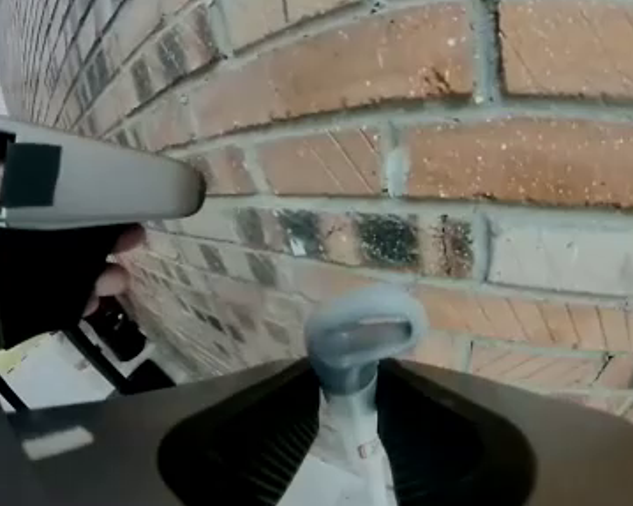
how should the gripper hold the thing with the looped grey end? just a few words gently but firmly, below the loop
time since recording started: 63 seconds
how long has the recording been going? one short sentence the recording has been going for 63 seconds.
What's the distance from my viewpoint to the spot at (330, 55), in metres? 0.134m or so.
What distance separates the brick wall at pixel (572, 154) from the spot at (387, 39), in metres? They're about 0.116m apart.
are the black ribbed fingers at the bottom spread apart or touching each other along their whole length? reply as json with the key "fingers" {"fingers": "spread apart"}
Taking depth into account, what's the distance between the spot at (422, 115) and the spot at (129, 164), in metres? That's roughly 0.139m.
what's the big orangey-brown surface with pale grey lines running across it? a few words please a brick wall
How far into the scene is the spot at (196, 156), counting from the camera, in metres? Looks like 0.260m.
